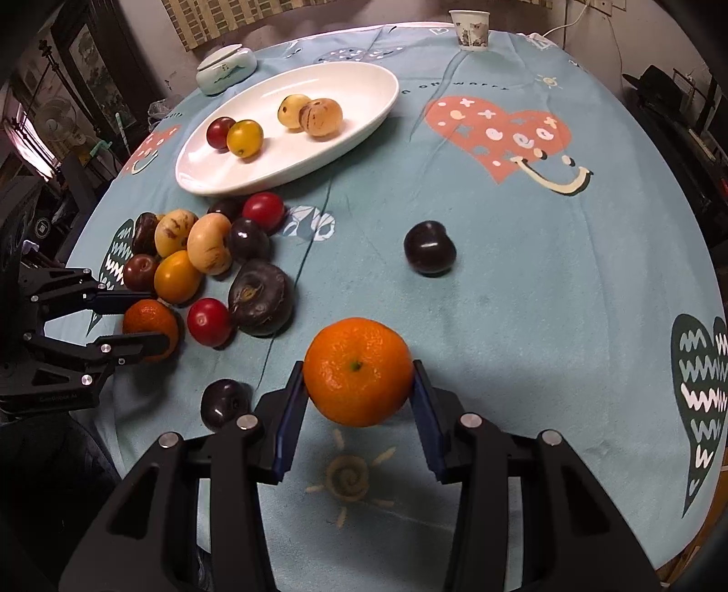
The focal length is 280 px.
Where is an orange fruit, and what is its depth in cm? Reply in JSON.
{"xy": [357, 364], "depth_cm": 9.5}
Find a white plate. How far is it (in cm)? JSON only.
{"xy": [365, 91], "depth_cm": 25.2}
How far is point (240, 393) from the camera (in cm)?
14.1
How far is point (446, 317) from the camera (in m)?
0.150
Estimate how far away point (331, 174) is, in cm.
21.3
